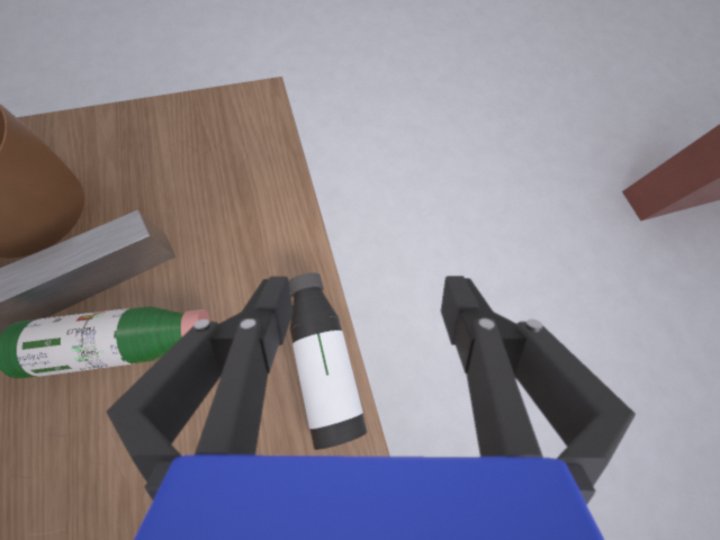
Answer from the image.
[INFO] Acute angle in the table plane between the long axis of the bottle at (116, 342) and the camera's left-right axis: 8°
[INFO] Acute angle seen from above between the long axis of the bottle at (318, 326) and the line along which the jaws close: 75°
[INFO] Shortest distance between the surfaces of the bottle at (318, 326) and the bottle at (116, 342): 7.2 cm
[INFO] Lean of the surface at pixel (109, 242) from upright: 90°
